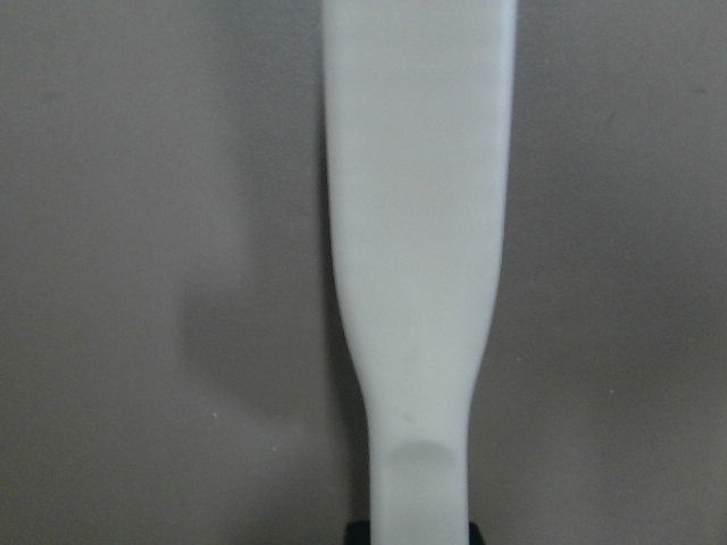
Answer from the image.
- Can you tell if point (541, 51) is more than 0.4 m away from the camera?
- No
- How far is point (578, 428) located from point (376, 301) in metres? Answer in a sentence.
- It comes to 0.109 m.
- What's the depth of point (376, 301) in this frame in metres? Tell me briefly.
- 0.134 m from the camera.
- Depth reading at point (587, 390) in metres? Answer in a sentence.
- Its depth is about 0.192 m.
- How far is point (219, 139) from me, looking through this camera in metres? Tell me briefly.
- Close to 0.183 m.
